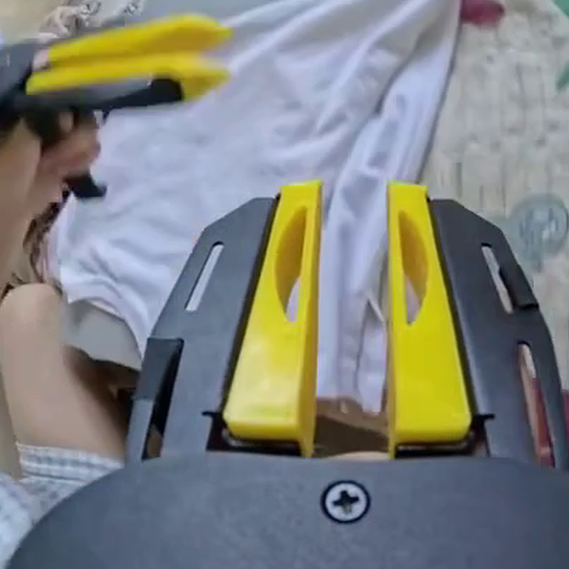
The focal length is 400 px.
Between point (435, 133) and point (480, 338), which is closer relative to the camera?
point (480, 338)

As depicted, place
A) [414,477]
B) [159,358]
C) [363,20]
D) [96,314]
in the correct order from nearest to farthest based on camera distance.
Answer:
[414,477]
[159,358]
[363,20]
[96,314]

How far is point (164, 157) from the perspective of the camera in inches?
18.51

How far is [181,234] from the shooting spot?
42.5cm

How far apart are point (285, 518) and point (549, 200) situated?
0.800 feet

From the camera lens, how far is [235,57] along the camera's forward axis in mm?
399

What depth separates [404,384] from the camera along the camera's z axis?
6.8cm

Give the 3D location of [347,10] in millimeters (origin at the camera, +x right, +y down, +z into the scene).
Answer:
(51, -244, 298)

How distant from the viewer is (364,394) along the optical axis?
282mm

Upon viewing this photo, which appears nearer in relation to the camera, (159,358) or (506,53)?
(159,358)

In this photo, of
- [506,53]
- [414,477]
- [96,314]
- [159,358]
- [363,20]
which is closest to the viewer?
[414,477]

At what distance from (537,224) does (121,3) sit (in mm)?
1212

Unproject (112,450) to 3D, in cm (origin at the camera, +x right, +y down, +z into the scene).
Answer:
(-29.8, 29.2, 64.6)

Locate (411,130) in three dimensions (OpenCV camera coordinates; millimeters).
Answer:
(95, -114, 273)

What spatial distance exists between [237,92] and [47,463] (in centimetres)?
61.2

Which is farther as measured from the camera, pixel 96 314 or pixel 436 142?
pixel 96 314

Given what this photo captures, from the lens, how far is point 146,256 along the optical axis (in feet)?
1.515

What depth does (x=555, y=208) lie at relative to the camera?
0.207 metres

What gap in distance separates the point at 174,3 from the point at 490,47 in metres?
0.617

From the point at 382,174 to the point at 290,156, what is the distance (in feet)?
0.275

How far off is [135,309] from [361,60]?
14.33 inches

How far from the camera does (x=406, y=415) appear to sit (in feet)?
0.211

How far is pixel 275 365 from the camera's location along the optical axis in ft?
0.244
